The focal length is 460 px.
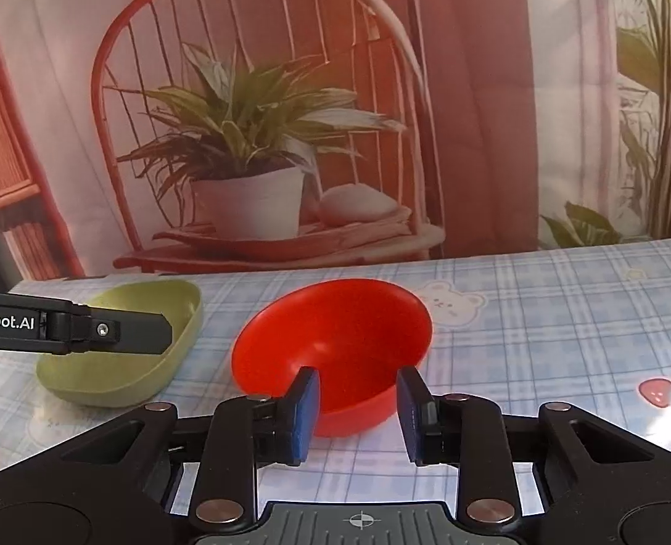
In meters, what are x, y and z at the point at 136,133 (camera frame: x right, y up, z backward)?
(-0.251, 0.172, -0.521)

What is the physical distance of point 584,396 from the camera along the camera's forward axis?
0.24m

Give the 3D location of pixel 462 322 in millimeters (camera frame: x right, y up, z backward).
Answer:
(94, -37, -330)

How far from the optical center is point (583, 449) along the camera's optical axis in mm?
66

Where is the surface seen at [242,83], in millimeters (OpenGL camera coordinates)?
(-103, 206, -467)

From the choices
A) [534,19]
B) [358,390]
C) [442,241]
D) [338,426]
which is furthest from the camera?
[442,241]

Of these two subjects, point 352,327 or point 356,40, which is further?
point 356,40

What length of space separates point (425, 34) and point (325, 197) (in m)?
0.22

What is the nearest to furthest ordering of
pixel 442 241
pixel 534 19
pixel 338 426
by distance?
pixel 338 426, pixel 534 19, pixel 442 241

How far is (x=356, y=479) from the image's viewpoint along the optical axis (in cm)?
23.6

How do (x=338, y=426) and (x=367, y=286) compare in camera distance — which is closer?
(x=338, y=426)

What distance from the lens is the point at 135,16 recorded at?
43.6cm

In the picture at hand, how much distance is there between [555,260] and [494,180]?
14.8 centimetres

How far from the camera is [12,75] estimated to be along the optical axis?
1.628ft

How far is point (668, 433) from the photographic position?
0.20m

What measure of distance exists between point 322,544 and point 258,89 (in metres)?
0.48

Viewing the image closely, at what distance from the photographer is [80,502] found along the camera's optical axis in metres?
0.05

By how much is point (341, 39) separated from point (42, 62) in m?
0.41

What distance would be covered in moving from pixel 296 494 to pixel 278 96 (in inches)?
15.47

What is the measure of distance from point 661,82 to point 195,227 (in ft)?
1.93

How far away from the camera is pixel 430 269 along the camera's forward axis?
0.41m

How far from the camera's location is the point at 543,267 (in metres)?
0.37

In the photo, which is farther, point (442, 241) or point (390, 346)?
point (442, 241)
